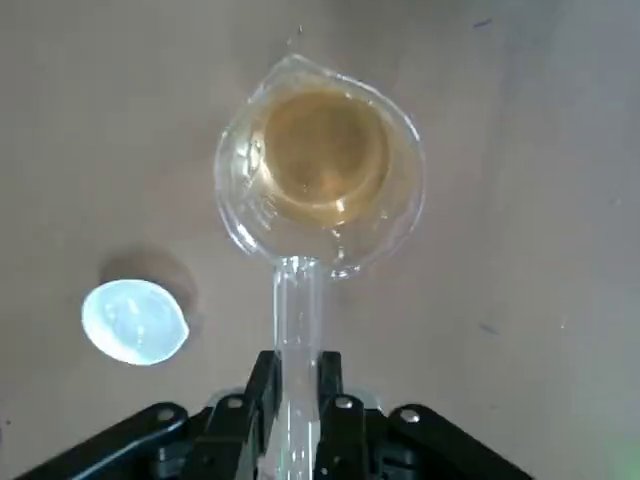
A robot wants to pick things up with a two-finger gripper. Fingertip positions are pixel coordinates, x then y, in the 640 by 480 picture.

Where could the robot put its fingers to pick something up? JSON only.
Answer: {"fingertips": [[83, 277], [199, 338]]}

